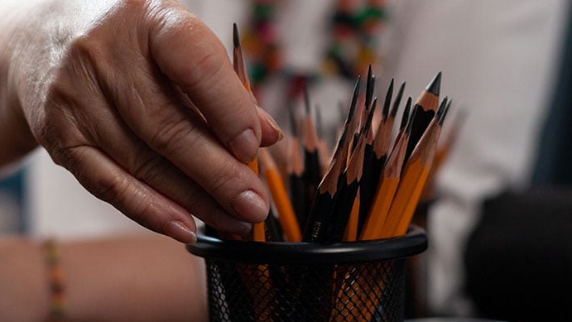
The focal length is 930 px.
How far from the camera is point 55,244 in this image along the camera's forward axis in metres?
0.74

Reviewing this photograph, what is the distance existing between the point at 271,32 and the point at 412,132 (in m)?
0.63

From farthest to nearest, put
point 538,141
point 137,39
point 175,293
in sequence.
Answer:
point 538,141
point 175,293
point 137,39

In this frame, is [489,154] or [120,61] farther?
[489,154]

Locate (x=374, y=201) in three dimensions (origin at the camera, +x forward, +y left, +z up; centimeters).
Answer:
(42, -4, -2)

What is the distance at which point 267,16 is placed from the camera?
1043mm

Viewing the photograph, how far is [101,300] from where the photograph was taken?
72 centimetres

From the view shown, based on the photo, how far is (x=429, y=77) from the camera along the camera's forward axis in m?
0.99

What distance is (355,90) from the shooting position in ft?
1.32

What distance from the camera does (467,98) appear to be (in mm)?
976

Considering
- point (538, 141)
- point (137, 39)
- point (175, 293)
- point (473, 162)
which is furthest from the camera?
point (538, 141)

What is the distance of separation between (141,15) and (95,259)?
1.34 ft

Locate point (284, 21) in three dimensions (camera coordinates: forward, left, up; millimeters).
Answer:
(1063, 2, 159)

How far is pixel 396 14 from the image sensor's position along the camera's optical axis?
1.06m

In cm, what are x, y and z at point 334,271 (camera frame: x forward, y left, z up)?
(41, -2, -5)

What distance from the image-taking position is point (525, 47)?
1.00 meters

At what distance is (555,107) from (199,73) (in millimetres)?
977

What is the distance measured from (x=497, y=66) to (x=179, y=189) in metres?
0.64

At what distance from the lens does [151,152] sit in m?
0.40

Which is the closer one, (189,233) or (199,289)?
(189,233)

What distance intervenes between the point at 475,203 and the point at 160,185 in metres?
0.56

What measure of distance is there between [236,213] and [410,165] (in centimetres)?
8

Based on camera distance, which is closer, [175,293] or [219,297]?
[219,297]
